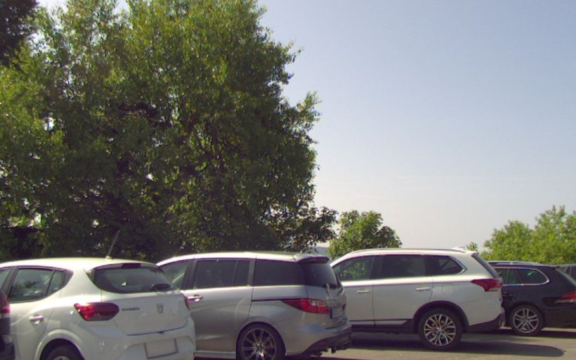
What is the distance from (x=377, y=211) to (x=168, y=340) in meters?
22.4

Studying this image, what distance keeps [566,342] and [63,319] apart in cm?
936

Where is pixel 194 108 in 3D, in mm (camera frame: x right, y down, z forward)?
(-2565, -1856, 17547)

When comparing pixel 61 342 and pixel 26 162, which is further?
pixel 26 162

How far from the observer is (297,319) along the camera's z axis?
8354 millimetres

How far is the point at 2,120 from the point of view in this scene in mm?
12256

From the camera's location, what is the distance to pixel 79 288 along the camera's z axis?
6405 millimetres

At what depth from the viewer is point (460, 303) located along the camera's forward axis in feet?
35.3

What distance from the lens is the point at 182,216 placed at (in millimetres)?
15101

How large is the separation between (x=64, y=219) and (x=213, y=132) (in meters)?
5.22

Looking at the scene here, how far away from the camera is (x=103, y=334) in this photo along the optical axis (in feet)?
20.0

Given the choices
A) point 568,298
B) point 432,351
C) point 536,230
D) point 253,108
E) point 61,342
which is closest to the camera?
point 61,342

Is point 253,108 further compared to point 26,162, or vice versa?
point 253,108

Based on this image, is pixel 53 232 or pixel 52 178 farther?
pixel 52 178

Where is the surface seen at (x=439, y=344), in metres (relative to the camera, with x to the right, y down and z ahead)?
(2.47, 2.61, 10.75)

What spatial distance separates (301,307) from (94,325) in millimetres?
3064

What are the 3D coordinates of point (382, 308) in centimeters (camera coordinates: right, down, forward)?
(159, 212, 1109)

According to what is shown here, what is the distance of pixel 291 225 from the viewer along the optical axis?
69.8 feet

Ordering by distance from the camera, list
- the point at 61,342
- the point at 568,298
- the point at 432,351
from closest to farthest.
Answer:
the point at 61,342
the point at 432,351
the point at 568,298

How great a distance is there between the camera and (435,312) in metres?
10.8

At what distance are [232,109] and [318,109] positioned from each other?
364 centimetres

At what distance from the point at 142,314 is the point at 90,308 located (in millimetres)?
556

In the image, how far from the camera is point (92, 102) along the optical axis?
14.9 m
